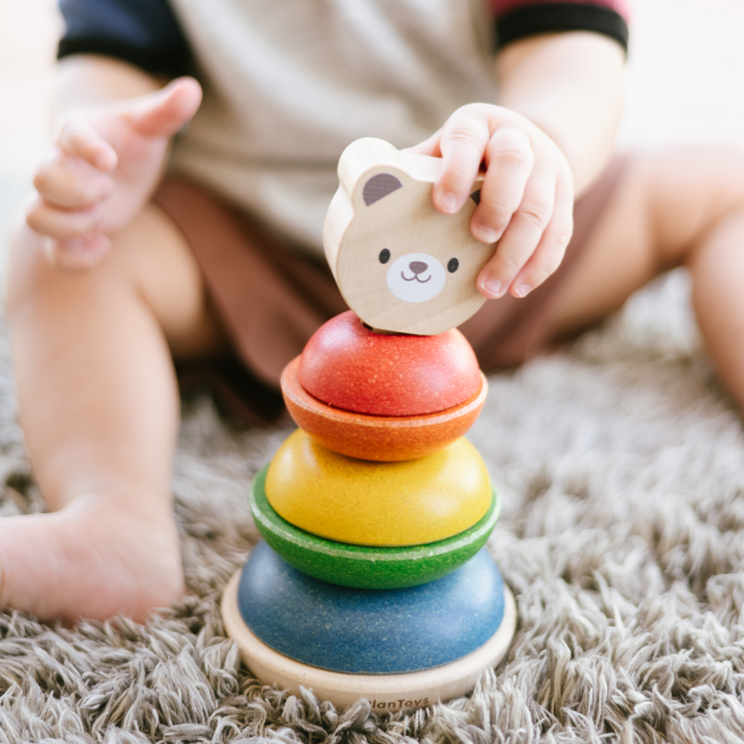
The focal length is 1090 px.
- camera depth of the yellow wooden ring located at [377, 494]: 339 mm
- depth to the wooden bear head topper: 323 mm
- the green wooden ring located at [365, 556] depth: 333 mm
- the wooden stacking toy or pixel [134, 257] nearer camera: the wooden stacking toy
